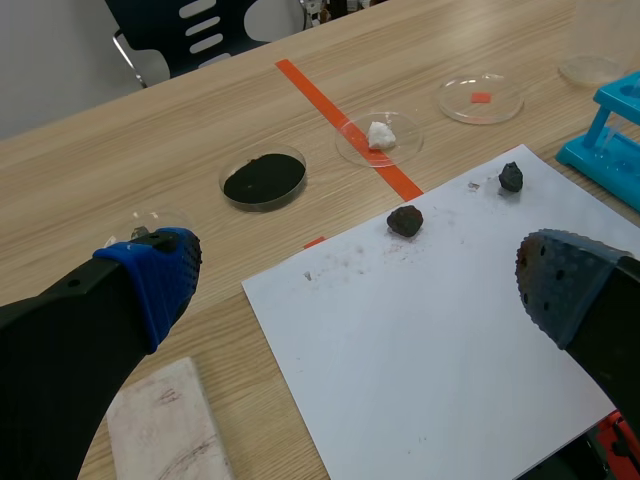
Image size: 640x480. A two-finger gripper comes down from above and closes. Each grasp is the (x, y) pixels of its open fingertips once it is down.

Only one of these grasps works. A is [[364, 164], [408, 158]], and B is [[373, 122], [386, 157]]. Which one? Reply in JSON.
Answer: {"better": "B", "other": "misses"}

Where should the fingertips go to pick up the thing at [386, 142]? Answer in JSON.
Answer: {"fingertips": [[357, 140], [404, 138]]}

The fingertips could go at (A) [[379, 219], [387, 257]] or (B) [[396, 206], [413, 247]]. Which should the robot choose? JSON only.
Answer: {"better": "B", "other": "slips"}

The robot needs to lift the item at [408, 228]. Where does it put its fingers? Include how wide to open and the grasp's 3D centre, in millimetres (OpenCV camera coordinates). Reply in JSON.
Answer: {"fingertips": [[410, 200], [412, 252]], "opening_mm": 59, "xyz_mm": [75, -19, 336]}

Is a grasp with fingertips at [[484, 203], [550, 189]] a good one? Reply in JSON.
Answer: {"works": false, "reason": "slips"}

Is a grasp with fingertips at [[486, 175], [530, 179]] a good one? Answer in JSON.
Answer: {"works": true}

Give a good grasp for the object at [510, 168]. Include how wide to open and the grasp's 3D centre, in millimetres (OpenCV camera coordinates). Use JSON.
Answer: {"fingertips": [[486, 188], [528, 178]], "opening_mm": 40, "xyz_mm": [165, -57, 351]}

